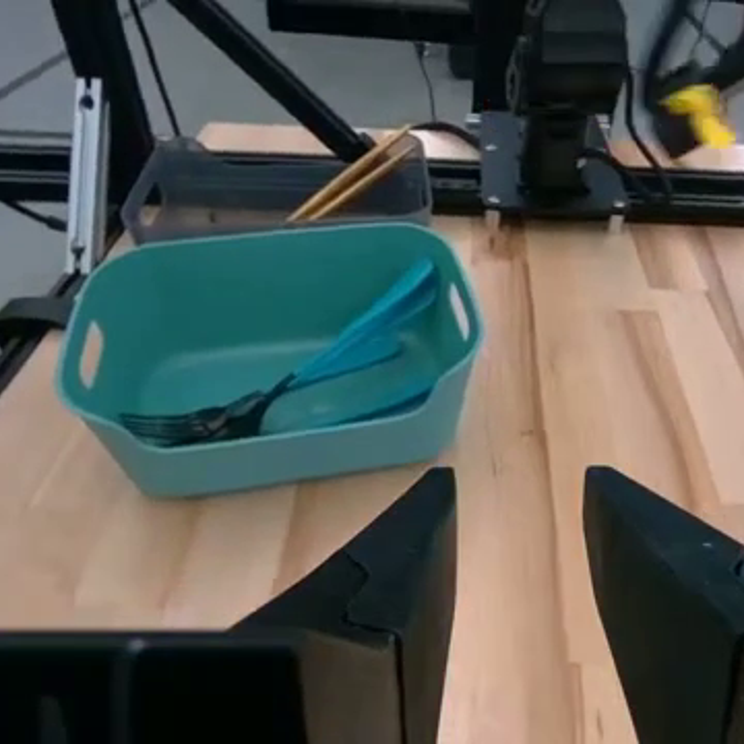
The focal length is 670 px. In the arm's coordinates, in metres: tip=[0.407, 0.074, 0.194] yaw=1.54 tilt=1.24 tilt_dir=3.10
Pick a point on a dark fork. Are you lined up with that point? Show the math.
Dark fork: pixel (203, 422)
Going straight down, the gripper lands: below the picture
Error right in the picture ≈ -0.154 m
Error up in the picture ≈ 0.205 m
Picture right, in the arm's axes = (cos(yaw), sin(yaw)) = (cos(1.54), sin(1.54)) = (0.031, 1.000)
Picture up, in the arm's axes = (-sin(yaw), cos(yaw)) = (-1.000, 0.031)
Move = error right * picture right + error up * picture up = -0.154 * (0.031, 1.000) + 0.205 * (-1.000, 0.031) = (-0.210, -0.148) m
Goal = tip + move = (0.407, 0.074) + (-0.210, -0.148) = (0.197, -0.074) m
Distance to move = sqrt((-0.210)^2 + (-0.148)^2) = 0.257 m
Lined up (within 0.02 m)? 0.257 >= 0.02, so no
